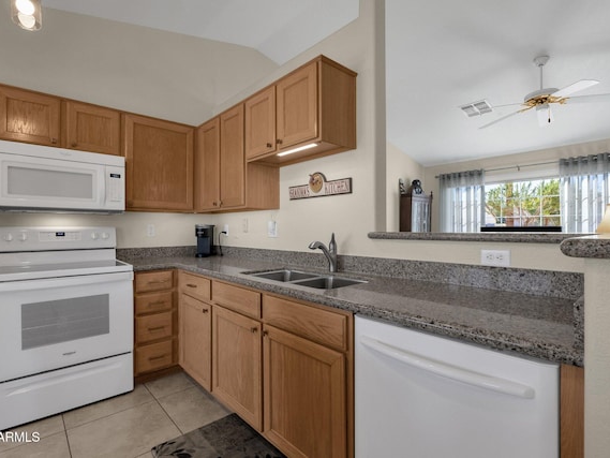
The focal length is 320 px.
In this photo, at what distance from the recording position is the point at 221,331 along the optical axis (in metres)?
1.97

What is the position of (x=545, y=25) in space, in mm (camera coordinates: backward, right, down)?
(-2840, 2124, -1801)

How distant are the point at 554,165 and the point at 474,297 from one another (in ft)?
17.9

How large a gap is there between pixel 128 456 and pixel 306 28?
3.70 meters

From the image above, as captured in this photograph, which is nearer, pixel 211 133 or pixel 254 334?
pixel 254 334

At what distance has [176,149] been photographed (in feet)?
9.69

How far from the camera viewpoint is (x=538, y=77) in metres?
3.59

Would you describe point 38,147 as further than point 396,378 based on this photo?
Yes

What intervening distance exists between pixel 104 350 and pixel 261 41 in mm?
3252

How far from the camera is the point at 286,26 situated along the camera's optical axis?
3225mm

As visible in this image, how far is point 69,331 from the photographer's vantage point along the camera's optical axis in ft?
6.69

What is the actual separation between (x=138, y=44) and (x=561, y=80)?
4.46 m

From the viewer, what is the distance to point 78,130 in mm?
2431

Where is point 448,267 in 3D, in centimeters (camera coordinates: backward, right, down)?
(-156, 70, 19)

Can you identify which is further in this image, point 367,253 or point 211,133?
point 211,133

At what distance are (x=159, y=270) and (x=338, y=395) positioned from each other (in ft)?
5.78

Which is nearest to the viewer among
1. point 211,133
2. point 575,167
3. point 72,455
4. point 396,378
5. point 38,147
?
point 396,378

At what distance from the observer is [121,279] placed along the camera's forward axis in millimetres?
2231

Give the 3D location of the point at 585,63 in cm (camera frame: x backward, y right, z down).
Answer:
(-331, 290, -170)

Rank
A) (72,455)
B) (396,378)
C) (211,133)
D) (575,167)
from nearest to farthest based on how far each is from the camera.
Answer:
(396,378) < (72,455) < (211,133) < (575,167)

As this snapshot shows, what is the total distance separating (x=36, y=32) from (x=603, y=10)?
456cm

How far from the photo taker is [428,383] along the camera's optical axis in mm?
974

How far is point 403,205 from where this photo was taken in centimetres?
549
